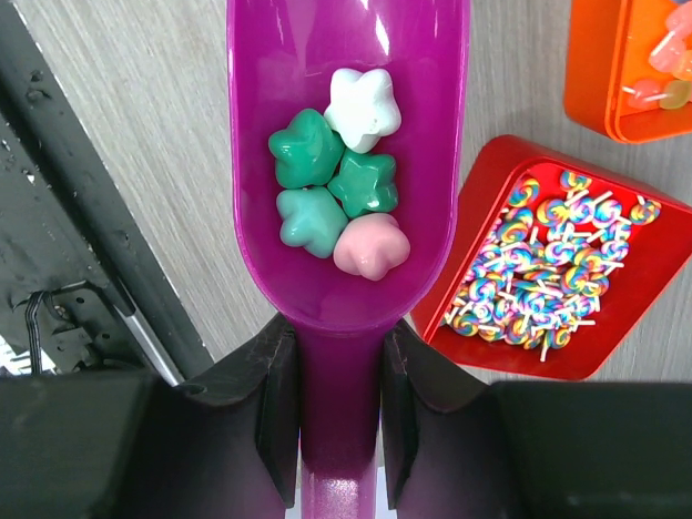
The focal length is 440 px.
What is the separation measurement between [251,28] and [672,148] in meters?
0.387

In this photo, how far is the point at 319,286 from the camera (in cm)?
12.4

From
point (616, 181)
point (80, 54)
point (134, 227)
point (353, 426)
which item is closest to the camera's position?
point (353, 426)

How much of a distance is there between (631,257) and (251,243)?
40.0 centimetres

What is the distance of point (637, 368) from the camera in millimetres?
502

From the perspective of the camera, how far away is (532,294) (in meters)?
0.393

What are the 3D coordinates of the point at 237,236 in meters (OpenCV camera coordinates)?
(-0.028, -0.006, 0.113)

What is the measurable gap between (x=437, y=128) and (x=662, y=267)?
0.351 meters

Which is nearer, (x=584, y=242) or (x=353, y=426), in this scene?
(x=353, y=426)

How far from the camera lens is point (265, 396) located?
0.073 m

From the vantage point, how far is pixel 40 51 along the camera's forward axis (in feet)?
0.901

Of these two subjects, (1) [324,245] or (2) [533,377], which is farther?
(2) [533,377]

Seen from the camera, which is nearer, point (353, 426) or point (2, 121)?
point (353, 426)

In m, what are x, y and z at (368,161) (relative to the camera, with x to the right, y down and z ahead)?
(0.007, -0.029, 0.127)

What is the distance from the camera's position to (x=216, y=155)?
12.29 inches

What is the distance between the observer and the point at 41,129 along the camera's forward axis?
0.994 feet

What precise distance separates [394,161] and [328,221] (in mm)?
26

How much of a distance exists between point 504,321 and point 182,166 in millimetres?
314

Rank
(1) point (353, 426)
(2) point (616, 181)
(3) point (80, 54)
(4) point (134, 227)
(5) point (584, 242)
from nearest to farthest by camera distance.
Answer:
1. (1) point (353, 426)
2. (3) point (80, 54)
3. (2) point (616, 181)
4. (4) point (134, 227)
5. (5) point (584, 242)

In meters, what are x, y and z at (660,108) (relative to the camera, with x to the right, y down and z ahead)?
(0.243, -0.117, 0.328)

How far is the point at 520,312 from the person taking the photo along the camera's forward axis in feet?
1.323

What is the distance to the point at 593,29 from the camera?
0.893 feet

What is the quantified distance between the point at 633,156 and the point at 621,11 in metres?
0.147
